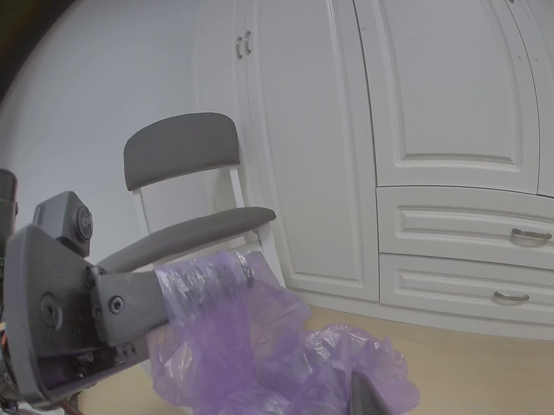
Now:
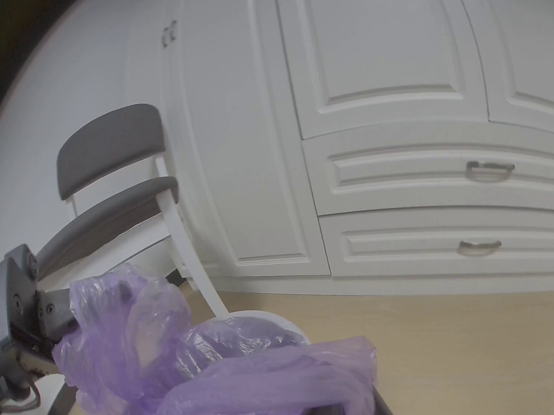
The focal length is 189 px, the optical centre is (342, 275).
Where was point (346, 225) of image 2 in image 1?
[401, 264]
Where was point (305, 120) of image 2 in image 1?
[382, 170]
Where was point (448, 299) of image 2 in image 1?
[476, 337]
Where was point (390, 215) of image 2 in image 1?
[441, 262]
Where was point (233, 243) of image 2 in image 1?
[294, 258]
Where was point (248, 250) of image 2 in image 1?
[307, 267]
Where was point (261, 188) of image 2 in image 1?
[331, 219]
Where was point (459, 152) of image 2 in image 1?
[507, 219]
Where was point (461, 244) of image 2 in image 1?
[495, 293]
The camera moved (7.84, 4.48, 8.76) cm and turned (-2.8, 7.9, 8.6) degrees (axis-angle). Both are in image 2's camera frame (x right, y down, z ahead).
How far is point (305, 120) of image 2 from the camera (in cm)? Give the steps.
Same point in image 1: (382, 170)
Lens distortion: too large to triangulate
Depth ≈ 33.5 cm
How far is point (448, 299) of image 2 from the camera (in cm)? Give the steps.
Same point in image 1: (476, 337)
Lens distortion: too large to triangulate
Depth ≈ 49.7 cm
